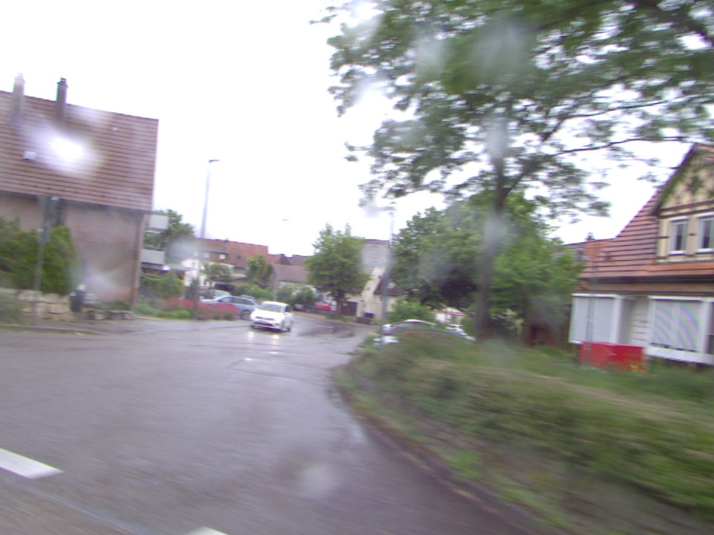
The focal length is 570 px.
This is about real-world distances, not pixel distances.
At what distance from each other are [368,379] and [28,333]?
8.92 meters

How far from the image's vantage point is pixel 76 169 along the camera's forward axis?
29.0 metres

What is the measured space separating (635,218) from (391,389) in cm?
2563

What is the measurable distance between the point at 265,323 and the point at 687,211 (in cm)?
1991

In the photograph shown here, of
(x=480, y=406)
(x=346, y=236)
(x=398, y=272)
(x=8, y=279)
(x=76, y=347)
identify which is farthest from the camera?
(x=346, y=236)

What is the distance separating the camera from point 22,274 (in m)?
16.7

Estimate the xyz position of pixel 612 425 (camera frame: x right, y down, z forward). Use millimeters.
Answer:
(1870, 1121, 4254)

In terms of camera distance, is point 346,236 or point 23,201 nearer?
point 23,201

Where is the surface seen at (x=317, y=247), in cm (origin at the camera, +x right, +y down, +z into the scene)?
(-480, -221, 6814)

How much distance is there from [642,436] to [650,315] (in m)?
23.1

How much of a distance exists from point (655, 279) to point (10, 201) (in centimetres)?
2929

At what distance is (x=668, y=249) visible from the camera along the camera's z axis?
79.8ft

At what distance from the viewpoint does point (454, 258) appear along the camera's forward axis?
40.7 meters

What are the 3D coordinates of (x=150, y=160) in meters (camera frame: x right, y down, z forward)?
(-11.46, -5.70, 31.15)

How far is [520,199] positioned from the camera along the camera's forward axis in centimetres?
1376

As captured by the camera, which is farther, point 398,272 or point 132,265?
point 398,272

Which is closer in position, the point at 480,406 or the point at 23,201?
the point at 480,406

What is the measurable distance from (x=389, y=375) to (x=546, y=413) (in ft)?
11.7

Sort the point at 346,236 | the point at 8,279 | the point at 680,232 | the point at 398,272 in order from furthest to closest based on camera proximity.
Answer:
the point at 346,236 → the point at 398,272 → the point at 680,232 → the point at 8,279

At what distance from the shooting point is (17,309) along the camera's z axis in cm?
1348

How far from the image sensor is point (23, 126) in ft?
96.7

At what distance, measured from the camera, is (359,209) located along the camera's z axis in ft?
44.8

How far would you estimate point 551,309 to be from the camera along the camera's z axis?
124 feet
